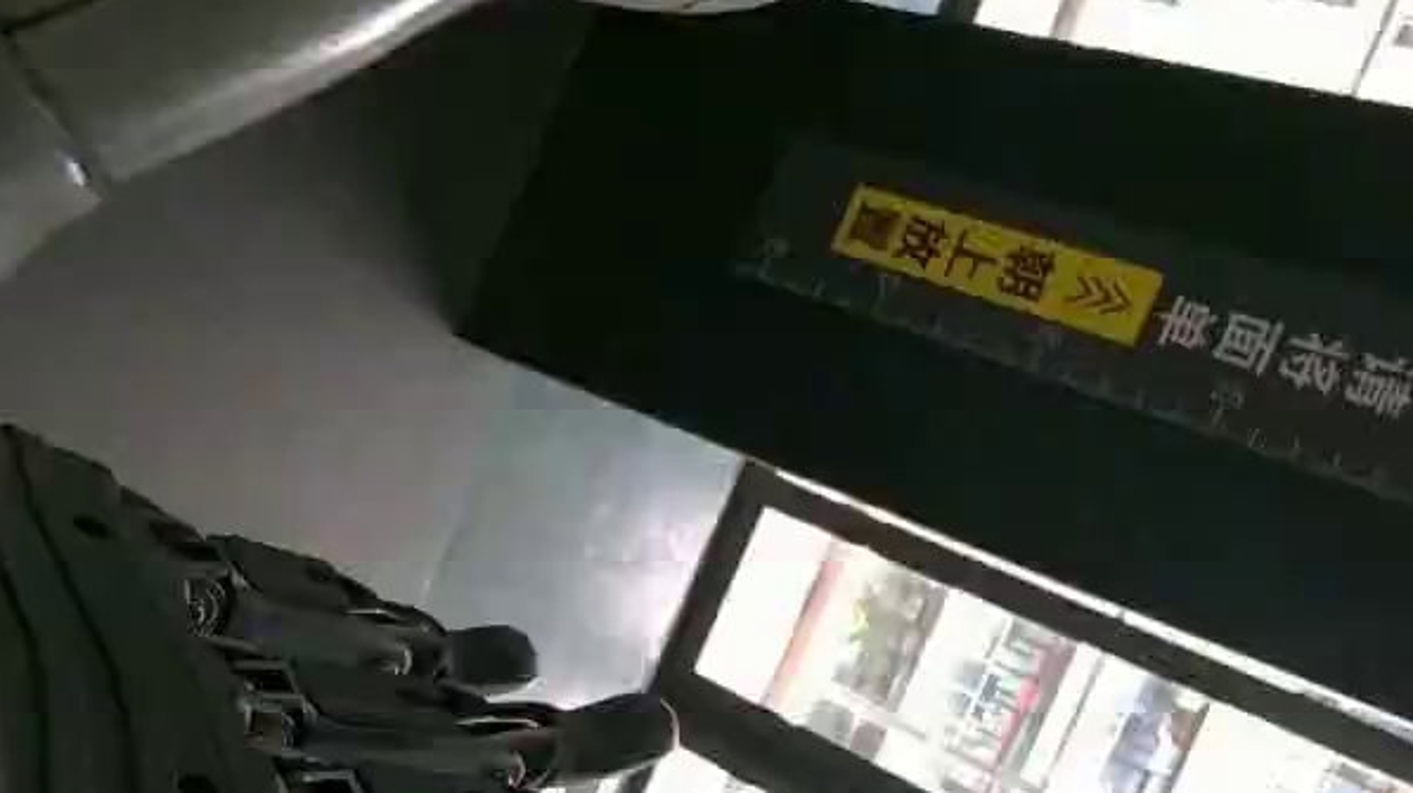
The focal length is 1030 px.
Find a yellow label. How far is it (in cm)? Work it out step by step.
Position in the image: (992, 261)
Edge pixels: (846, 215), (1148, 310)
Apparent span = √((1148 - 846)² + (310 - 215)²) = 317 px
Physical span ≈ 9.4 cm
Distance = focal length · physical span / apparent span = 1030 · 9.4 / 317 = 30.5 cm
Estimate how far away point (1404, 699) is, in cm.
24.7
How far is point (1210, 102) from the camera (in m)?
0.290
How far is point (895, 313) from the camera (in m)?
0.317
